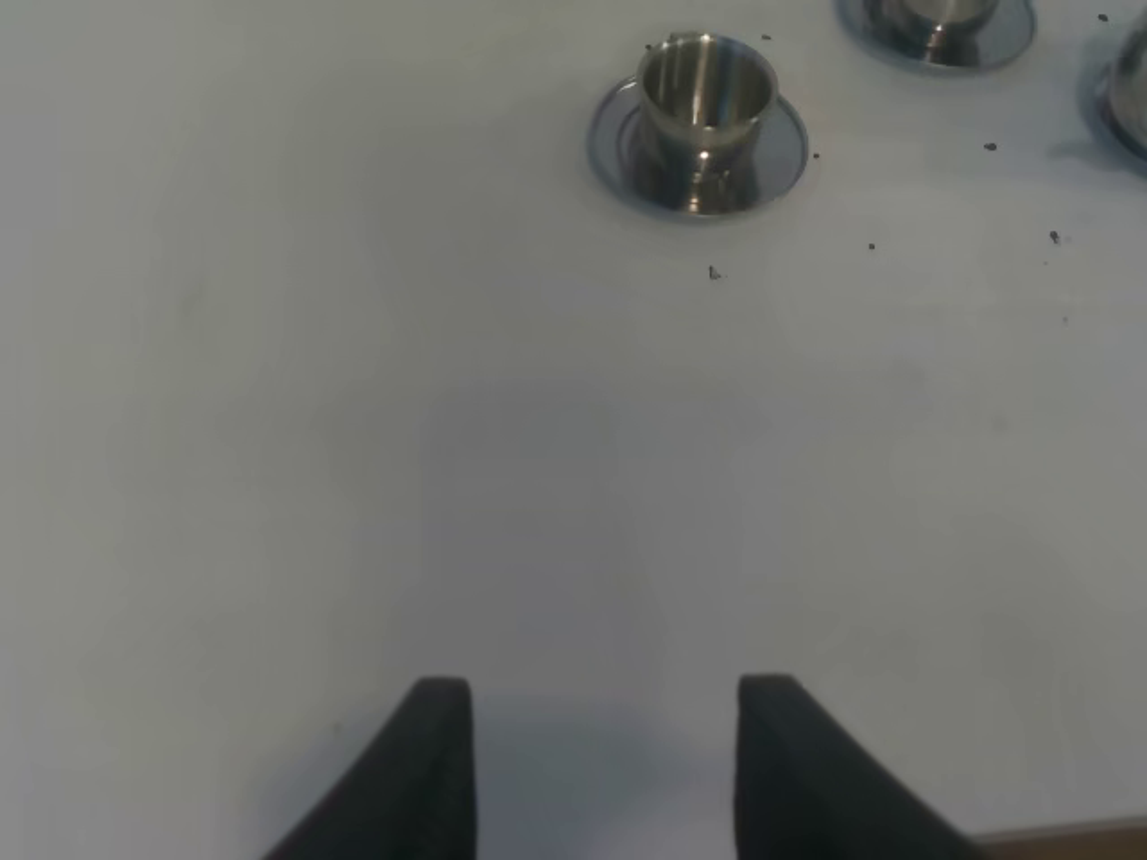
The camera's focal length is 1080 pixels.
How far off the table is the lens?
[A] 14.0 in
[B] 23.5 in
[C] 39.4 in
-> [A]
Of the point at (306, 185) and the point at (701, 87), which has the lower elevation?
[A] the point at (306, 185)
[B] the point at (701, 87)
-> [A]
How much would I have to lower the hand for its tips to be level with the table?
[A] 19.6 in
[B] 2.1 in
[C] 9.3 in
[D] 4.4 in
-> [C]
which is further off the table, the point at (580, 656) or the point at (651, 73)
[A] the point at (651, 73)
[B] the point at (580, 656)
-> [A]
